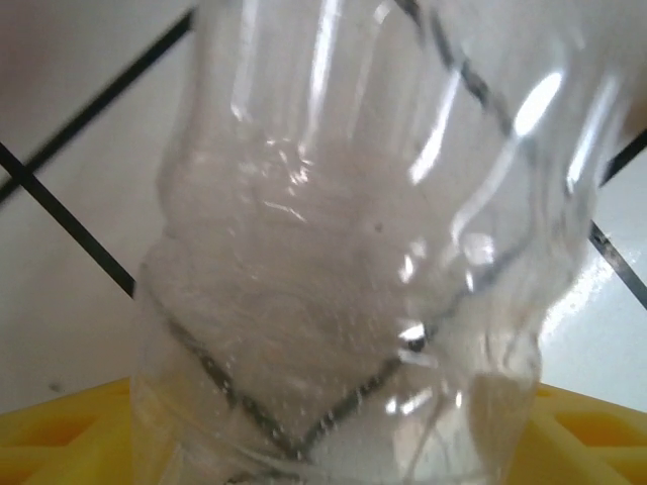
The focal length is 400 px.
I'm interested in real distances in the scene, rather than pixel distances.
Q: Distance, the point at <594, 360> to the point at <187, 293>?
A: 11.2 cm
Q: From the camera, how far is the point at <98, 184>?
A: 9.9 cm
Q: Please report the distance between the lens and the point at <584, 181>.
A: 10.6 cm
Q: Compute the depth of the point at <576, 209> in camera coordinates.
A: 10.6 cm
